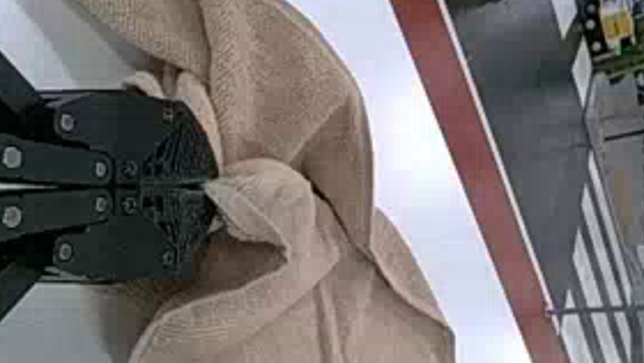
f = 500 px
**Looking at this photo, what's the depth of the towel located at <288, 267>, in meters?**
about 0.256 m

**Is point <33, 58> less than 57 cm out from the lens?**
yes

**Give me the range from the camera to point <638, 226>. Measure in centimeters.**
about 800.8 cm

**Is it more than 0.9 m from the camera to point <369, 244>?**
no

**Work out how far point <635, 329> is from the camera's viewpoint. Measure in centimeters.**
about 609.6 cm

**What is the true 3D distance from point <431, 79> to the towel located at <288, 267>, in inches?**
about 95.4 in

